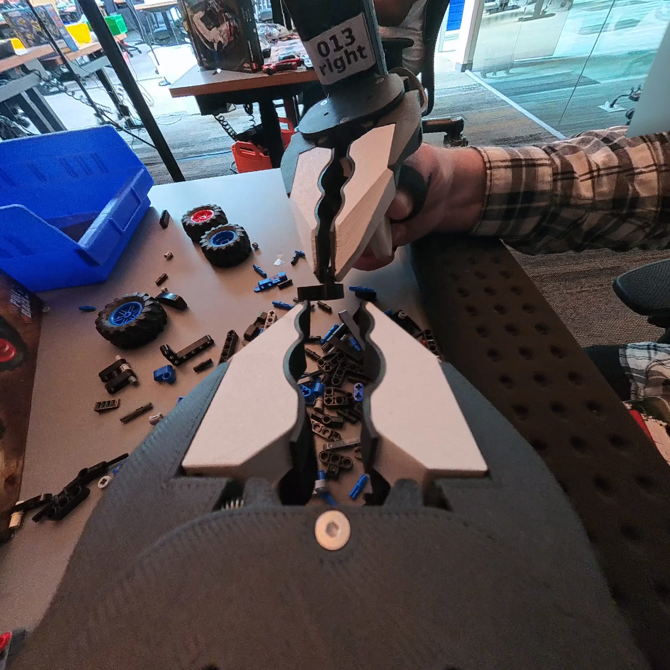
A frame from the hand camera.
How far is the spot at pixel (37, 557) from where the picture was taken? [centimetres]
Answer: 17.7 centimetres
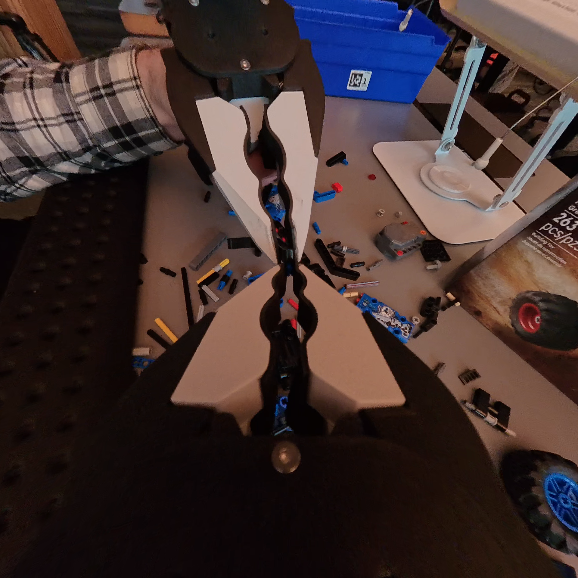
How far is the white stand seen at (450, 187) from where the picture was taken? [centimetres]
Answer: 35.2 centimetres
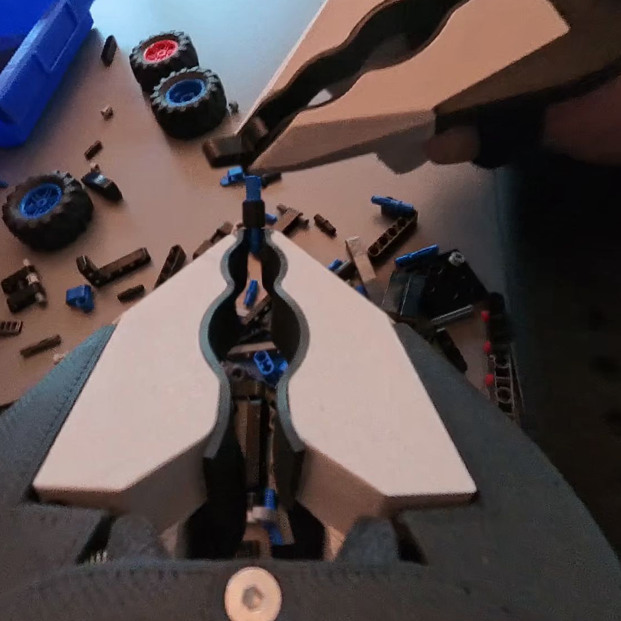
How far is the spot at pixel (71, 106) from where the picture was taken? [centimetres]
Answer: 36.6 centimetres
